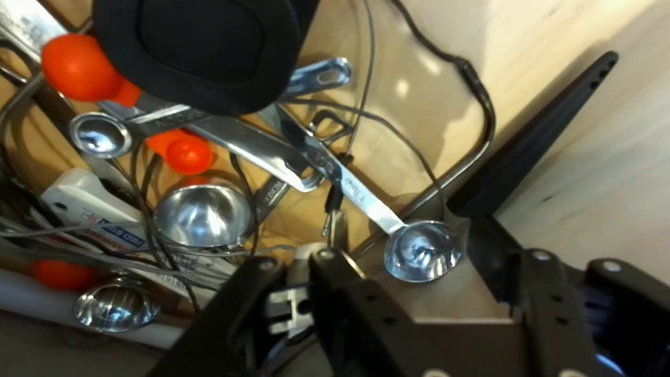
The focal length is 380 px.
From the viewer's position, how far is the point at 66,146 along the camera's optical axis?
0.531 ft

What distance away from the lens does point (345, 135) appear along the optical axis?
0.167 m

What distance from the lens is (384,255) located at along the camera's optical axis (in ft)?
0.643

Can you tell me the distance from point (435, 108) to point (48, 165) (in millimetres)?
167

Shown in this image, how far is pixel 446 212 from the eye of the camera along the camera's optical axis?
198 millimetres

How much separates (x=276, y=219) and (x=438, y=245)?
0.084 meters

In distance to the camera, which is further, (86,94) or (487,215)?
(487,215)

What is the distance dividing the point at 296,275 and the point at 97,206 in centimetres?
10.3

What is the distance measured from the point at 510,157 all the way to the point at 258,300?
5.03 inches

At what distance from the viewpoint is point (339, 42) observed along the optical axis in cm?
13.9

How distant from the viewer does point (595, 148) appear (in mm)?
166

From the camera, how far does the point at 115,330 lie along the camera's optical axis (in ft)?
0.700

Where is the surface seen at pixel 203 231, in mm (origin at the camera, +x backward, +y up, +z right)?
(-179, -19, -63)

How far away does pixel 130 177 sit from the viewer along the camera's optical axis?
16.9cm

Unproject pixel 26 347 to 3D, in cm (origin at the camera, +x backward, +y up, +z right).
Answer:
(-20.3, -8.3, -16.4)

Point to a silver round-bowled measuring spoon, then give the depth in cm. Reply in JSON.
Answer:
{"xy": [421, 251], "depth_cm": 20.0}

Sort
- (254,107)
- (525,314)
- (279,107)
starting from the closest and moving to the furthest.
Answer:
(525,314) → (254,107) → (279,107)

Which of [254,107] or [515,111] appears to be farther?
[515,111]
